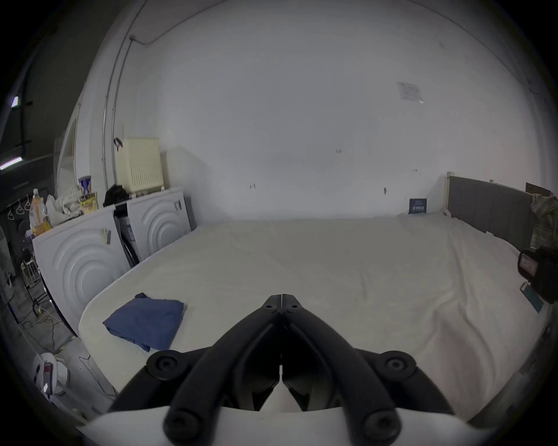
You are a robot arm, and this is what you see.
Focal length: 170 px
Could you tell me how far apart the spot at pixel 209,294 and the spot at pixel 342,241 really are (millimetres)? The distance is about 580 millimetres.
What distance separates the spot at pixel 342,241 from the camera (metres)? The camera is 0.713 metres from the spot at pixel 342,241.
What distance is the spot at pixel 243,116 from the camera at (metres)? The camera is 1.069 metres from the spot at pixel 243,116.
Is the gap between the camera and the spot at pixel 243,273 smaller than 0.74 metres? yes
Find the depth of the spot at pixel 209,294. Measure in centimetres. It's about 45.5 centimetres away.
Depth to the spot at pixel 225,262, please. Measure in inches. I'd estimate 24.8 inches.
